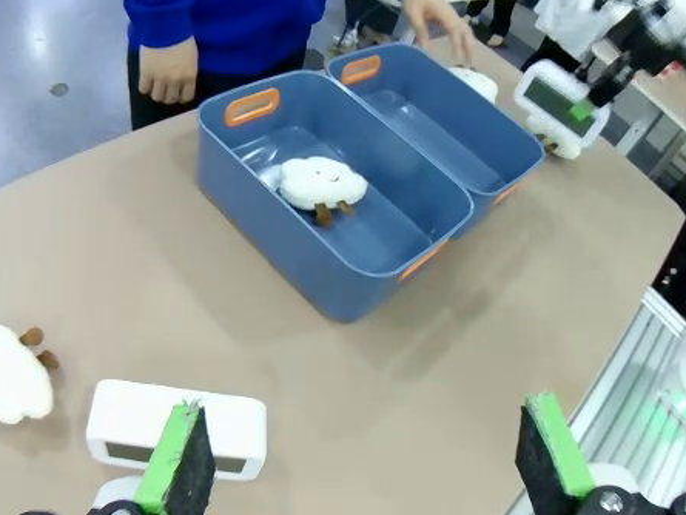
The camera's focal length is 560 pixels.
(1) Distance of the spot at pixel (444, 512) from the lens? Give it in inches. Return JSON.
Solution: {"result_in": 18.5}
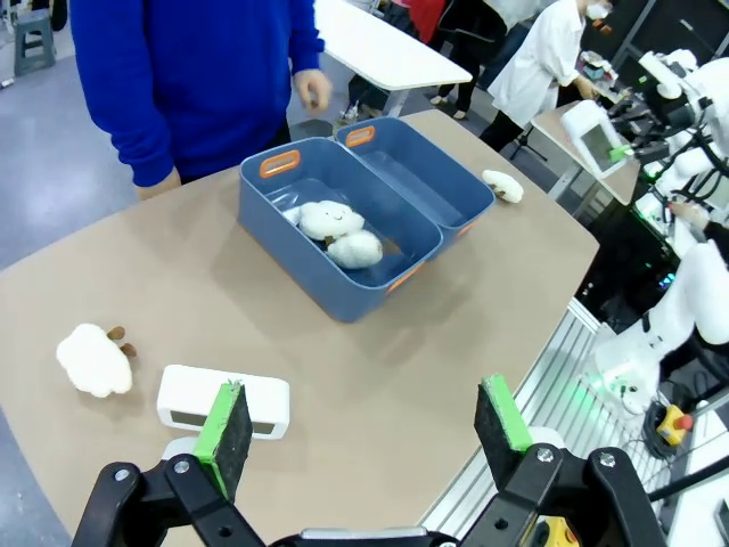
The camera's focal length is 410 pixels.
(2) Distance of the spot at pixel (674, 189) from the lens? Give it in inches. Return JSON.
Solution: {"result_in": 59.8}
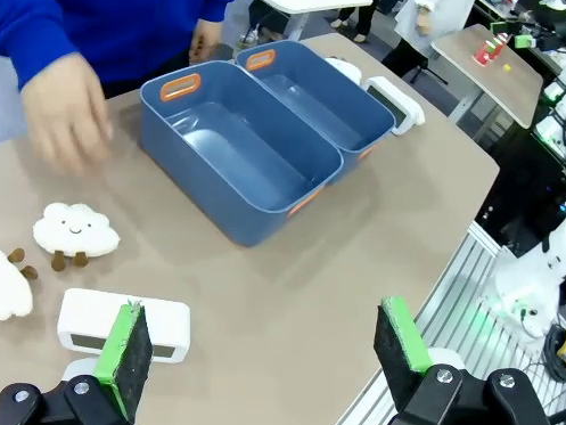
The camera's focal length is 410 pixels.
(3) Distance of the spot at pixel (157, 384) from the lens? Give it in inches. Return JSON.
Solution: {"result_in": 16.3}
